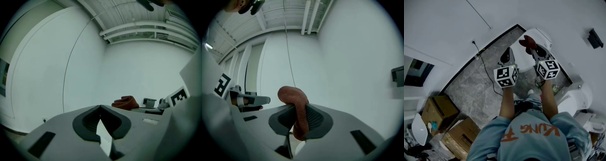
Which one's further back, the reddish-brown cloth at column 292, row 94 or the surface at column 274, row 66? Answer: the surface at column 274, row 66
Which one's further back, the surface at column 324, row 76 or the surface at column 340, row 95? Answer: the surface at column 324, row 76
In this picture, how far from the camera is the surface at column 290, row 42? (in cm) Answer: 101 cm
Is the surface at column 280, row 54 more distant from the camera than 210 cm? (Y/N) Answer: N
